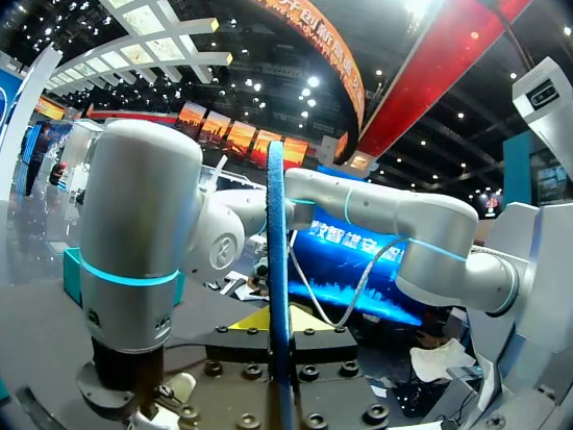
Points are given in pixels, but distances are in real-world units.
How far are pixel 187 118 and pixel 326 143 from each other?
4.698 metres

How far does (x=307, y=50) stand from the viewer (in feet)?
11.811

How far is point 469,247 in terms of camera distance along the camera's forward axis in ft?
0.891

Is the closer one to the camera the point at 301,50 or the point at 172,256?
the point at 172,256

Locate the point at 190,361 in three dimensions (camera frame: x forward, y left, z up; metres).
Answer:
(0.441, 0.255, -0.378)

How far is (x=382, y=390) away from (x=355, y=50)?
5.455 meters

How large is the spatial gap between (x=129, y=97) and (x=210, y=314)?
905.8 centimetres

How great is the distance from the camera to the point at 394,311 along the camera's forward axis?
206.9 cm

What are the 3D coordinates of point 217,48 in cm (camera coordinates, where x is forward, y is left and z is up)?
(417.4, 175.0, 421.4)

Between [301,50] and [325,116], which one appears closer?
[301,50]

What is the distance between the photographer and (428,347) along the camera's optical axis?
2221 mm

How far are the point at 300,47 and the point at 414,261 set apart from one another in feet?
15.916

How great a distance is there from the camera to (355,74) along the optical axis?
387.3cm

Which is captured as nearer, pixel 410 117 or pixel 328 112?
pixel 410 117

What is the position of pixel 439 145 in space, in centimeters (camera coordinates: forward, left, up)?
(488.6, -424.5, 203.0)

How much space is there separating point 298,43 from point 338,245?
4058 mm

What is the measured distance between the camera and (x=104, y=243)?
4.35 inches

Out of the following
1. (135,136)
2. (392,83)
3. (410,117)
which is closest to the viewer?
(135,136)

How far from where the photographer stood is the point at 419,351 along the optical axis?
1.390 metres

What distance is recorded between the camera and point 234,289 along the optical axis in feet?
9.895

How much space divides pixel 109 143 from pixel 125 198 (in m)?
0.041

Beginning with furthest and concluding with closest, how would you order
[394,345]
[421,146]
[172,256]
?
1. [421,146]
2. [394,345]
3. [172,256]

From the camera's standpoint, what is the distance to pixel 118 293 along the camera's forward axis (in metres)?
0.115
